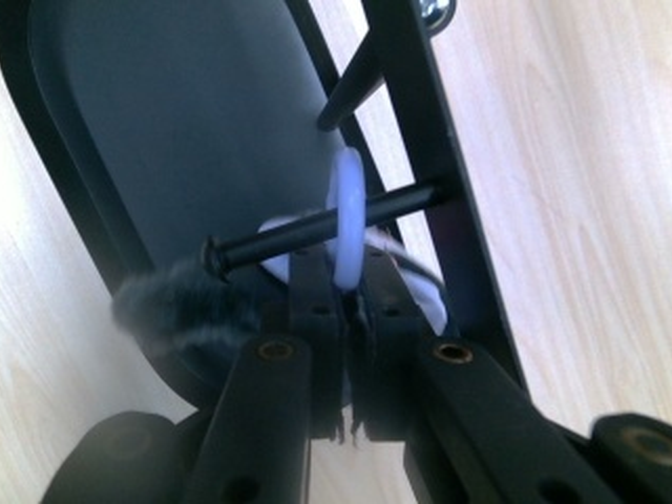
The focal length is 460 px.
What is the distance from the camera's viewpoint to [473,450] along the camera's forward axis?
0.054 m

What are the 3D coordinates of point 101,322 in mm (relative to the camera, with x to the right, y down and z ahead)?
(-141, 42, 263)

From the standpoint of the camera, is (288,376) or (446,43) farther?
(446,43)

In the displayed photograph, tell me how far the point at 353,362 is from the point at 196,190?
0.647 ft

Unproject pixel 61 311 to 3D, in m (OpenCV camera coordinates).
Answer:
(-0.164, 0.036, 0.259)

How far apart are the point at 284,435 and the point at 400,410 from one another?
3.1 cm

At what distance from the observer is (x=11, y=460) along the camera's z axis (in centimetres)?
27.4

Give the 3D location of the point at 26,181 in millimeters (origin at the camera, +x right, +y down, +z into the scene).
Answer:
(-176, -40, 244)

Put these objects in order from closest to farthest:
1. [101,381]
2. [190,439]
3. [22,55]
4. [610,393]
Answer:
1. [190,439]
2. [22,55]
3. [101,381]
4. [610,393]

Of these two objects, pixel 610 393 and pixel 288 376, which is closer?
pixel 288 376

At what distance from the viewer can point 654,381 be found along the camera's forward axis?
0.310m

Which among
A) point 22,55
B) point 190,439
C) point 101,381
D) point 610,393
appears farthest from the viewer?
point 610,393

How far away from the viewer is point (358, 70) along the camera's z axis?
0.478 ft

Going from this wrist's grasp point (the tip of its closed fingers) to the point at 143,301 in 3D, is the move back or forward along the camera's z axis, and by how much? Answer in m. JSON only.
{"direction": "forward", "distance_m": 0.146}

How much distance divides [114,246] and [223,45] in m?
0.129

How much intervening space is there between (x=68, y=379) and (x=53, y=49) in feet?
0.630

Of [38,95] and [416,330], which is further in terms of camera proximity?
[38,95]

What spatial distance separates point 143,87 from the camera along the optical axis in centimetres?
24.1

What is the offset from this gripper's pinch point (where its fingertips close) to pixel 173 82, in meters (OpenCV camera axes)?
(-0.088, -0.099, 0.130)

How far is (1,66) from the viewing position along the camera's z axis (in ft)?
0.759

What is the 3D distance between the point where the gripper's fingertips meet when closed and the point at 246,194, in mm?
158

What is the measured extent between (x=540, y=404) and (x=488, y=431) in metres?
0.284

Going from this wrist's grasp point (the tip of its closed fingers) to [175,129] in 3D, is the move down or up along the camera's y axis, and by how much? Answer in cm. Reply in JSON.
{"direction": "up", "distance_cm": 7.5}

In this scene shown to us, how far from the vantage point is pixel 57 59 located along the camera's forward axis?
0.768 feet

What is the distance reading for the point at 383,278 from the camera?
94mm

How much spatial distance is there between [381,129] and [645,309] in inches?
7.91

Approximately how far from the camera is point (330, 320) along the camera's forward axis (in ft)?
0.257
